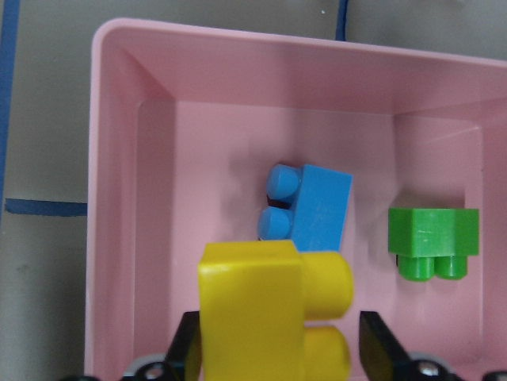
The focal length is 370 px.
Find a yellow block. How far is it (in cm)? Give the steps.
Position in the image: (257, 289)
Endpoints: (200, 310), (344, 310)
Size in the image = 344 - 200 = 144 px
Real size ≈ 5.6 cm
Distance from the camera = focal length × real size / size in the image = 370 × 5.6 / 144 = 14.4 cm
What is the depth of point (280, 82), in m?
0.248
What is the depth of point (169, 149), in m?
0.282
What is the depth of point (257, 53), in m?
0.208
